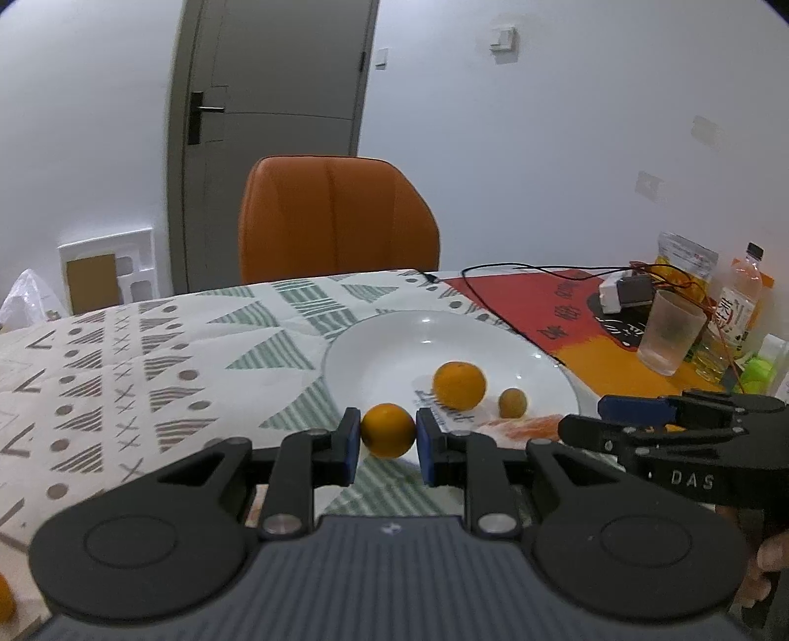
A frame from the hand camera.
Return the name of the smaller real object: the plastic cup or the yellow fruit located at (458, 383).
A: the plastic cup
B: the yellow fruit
B

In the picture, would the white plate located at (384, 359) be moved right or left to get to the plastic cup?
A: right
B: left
A

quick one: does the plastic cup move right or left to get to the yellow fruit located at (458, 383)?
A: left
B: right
A

